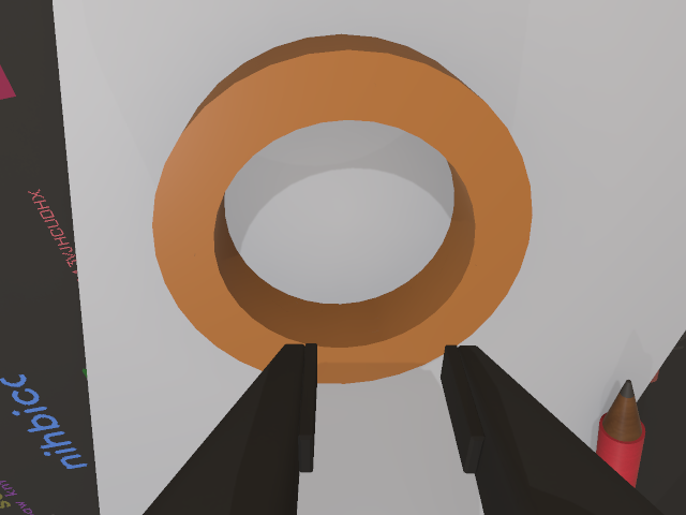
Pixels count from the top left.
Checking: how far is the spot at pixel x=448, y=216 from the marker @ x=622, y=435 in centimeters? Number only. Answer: 13.0
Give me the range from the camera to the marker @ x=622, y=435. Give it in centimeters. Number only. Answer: 21.8
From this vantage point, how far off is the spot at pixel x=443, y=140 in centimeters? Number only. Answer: 13.4
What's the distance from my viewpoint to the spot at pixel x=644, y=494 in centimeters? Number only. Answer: 27.3
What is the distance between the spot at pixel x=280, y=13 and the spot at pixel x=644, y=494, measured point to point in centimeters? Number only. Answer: 29.4
